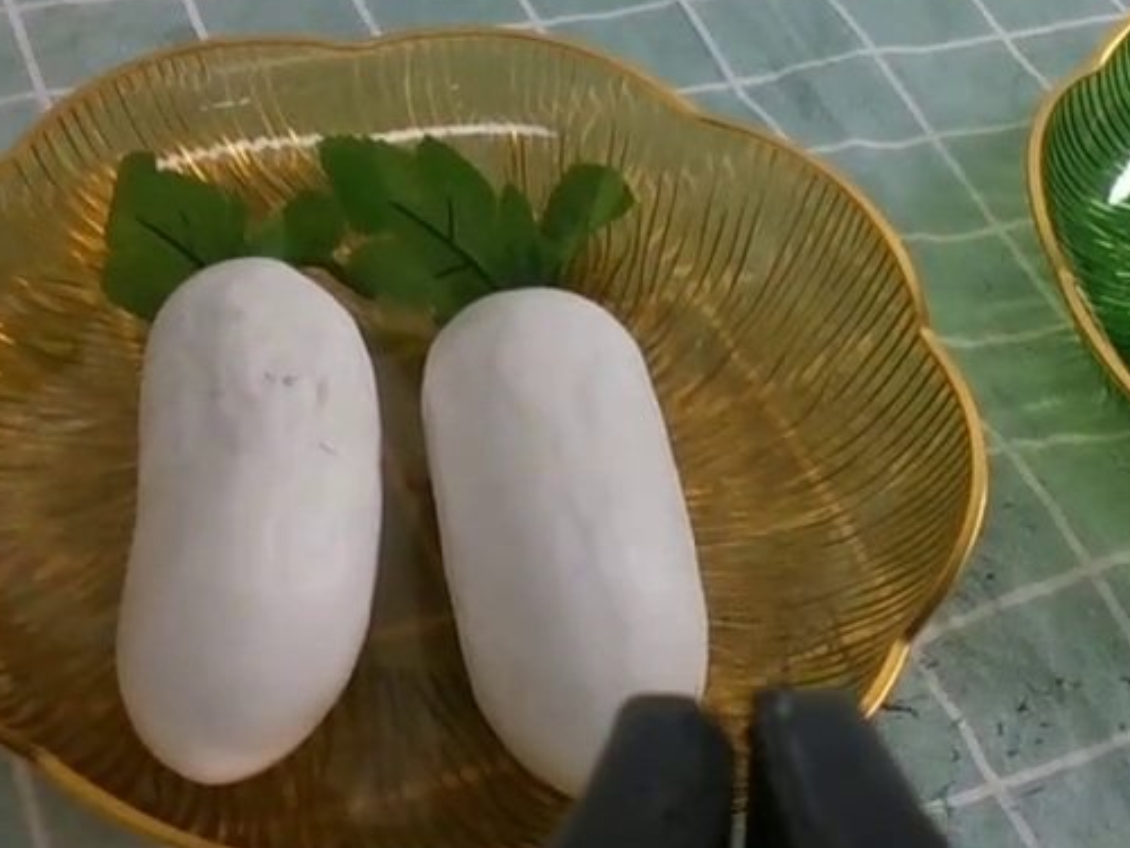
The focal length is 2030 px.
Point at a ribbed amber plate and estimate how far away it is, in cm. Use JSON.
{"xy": [749, 269], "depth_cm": 51.8}
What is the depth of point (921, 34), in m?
0.627
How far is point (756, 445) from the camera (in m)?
0.496
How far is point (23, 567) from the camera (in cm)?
43.6
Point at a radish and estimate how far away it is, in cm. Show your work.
Pixel: (258, 438)
Opposite edges: (139, 471), (381, 464)
Apparent size = √((381 - 139)² + (471 - 464)²) = 242 px
Physical size ≈ 4.7 cm
Distance from the camera = focal length × physical size / apparent size = 2030 × 4.7 / 242 = 39.4 cm
